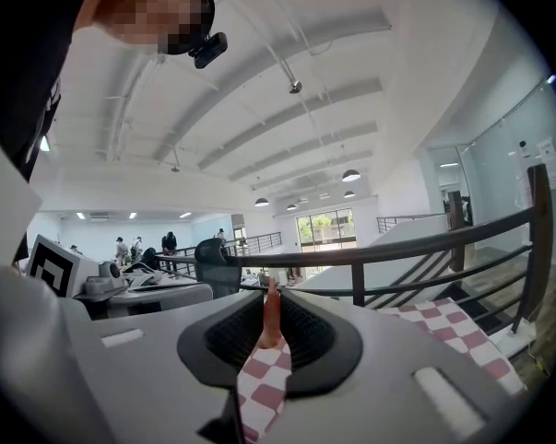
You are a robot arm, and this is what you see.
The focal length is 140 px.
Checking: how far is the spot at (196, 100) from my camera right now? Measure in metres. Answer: Roughly 1.81 metres
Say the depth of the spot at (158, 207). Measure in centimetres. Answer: Roughly 324 centimetres
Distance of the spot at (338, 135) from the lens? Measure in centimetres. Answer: Roughly 358 centimetres
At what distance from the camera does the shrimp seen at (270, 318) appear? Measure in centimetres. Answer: Roughly 10 centimetres
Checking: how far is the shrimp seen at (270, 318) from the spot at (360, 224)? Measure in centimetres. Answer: Roughly 628 centimetres
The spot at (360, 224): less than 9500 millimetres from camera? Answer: Yes
